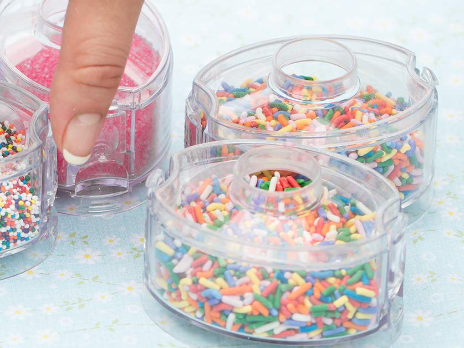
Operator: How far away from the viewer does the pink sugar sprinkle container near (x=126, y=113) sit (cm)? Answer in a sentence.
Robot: The pink sugar sprinkle container near (x=126, y=113) has a depth from the camera of 65.7 centimeters.
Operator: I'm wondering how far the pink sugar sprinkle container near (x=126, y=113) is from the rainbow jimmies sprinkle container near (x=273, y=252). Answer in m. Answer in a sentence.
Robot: The vector from the rainbow jimmies sprinkle container near (x=273, y=252) to the pink sugar sprinkle container near (x=126, y=113) has a length of 0.084 meters.
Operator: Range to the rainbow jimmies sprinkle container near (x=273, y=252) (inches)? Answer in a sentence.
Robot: From the lens, the rainbow jimmies sprinkle container near (x=273, y=252) is about 23.3 inches away.
